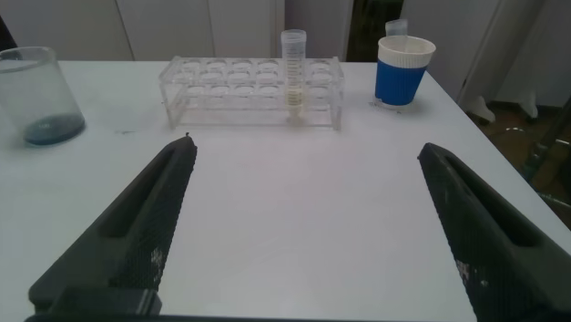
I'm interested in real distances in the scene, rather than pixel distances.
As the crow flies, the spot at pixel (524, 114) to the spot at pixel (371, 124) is 190 centimeters.
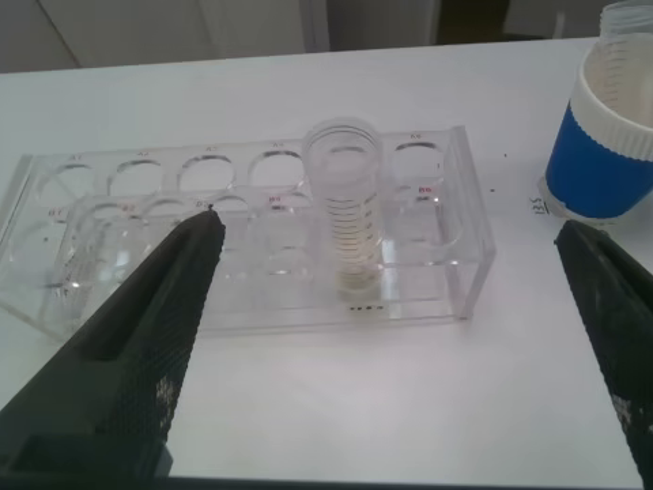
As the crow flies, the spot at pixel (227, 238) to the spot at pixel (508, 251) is 17 centimeters.
